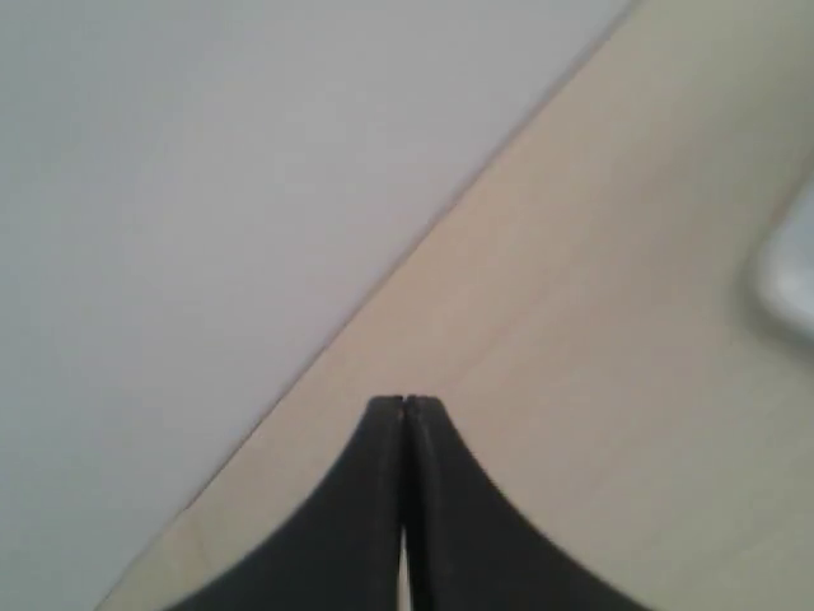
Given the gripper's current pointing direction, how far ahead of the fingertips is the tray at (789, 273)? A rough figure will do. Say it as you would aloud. Two hundred twenty-three millimetres.
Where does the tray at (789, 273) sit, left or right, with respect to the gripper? Right.
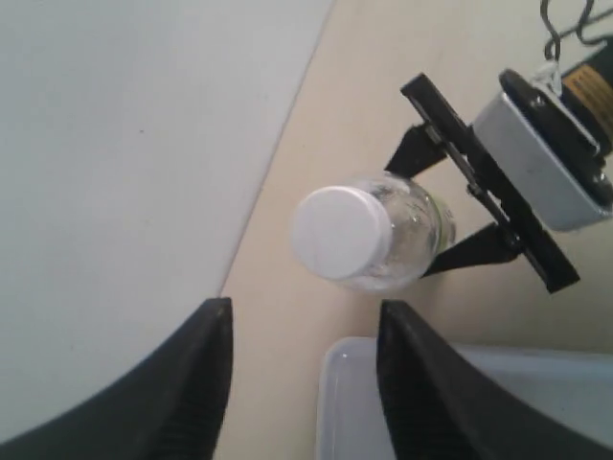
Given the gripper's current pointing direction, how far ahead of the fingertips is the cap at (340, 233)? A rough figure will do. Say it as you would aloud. Seventy-one millimetres.
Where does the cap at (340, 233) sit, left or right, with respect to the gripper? Right.
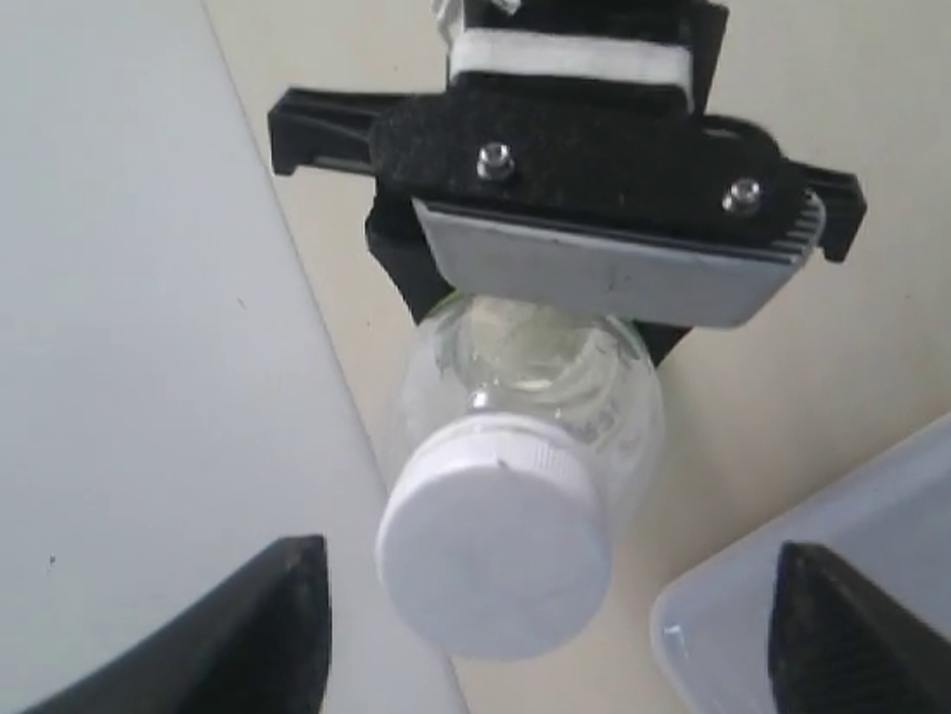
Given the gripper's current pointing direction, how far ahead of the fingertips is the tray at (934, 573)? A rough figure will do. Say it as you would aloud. One hundred fifty-six millimetres.
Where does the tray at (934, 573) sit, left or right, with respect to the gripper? Right.
